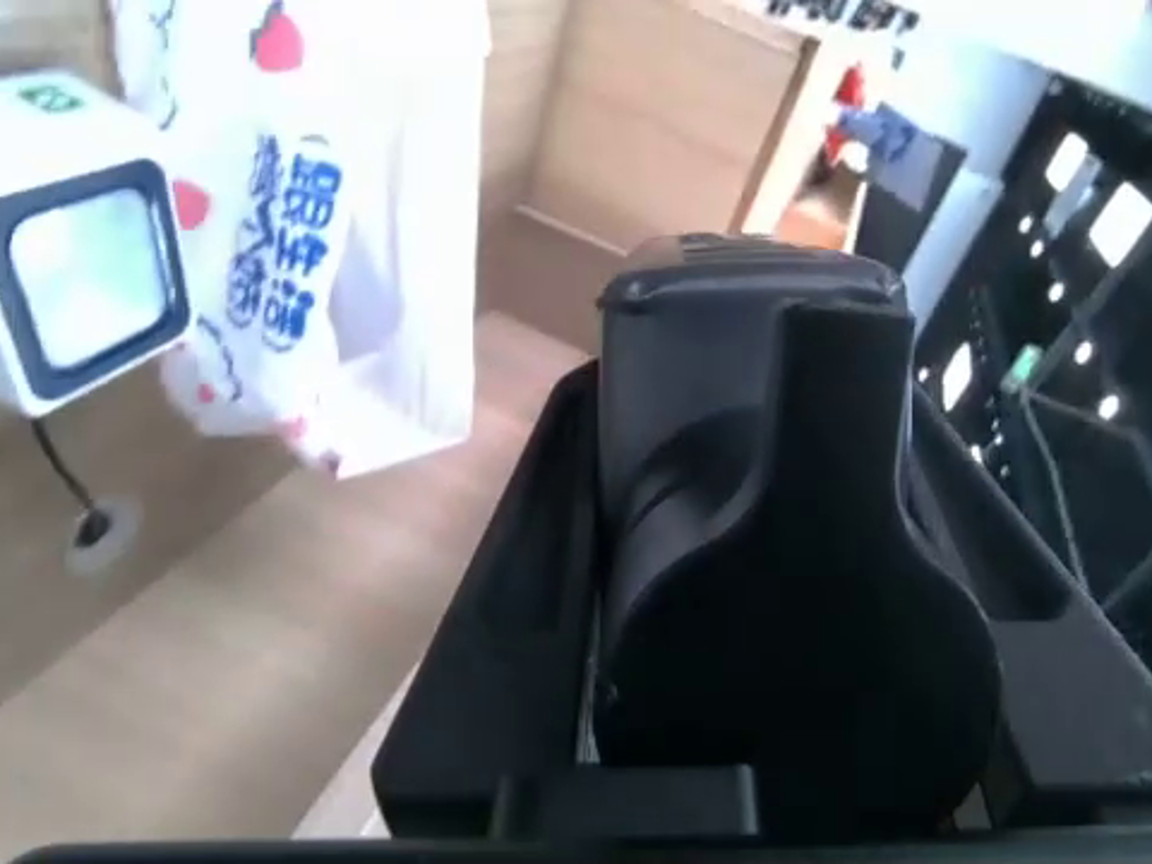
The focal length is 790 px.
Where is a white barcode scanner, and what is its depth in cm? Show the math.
Location: (42, 253)
Edges: (44, 73), (44, 416)
Span in pixels = 416 - 73 = 343 px
Real span ≈ 13.6 cm
Depth = focal length × real span / span in pixels = 790 × 13.6 / 343 = 31.3 cm
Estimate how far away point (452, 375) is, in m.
0.547
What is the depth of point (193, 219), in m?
0.388
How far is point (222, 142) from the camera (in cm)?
36.4
